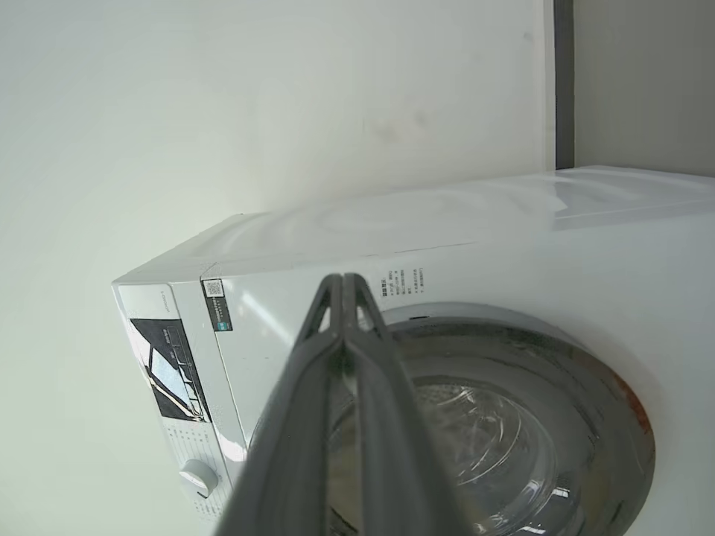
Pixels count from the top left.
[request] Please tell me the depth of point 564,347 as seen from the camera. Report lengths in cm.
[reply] 37.4 cm
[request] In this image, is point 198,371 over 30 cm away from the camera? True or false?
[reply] true
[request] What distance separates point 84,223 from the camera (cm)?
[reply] 97.8 cm
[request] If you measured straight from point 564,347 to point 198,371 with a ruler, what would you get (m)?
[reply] 0.417 m
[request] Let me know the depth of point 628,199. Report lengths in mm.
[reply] 489 mm
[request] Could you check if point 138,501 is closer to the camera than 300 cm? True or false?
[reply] true
